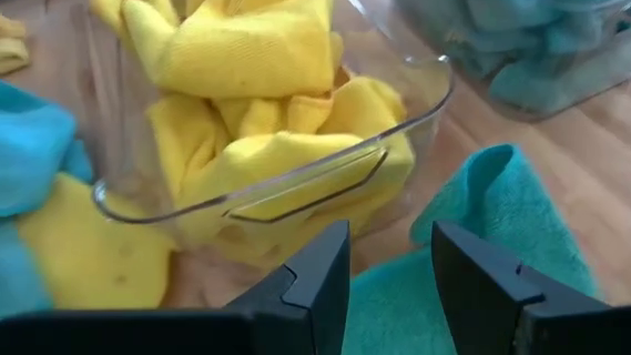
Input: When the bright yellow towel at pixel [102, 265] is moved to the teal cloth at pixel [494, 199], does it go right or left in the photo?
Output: Right
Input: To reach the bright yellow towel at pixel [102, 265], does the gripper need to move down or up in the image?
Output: Down
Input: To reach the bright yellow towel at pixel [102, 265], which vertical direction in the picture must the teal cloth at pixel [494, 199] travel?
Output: Down
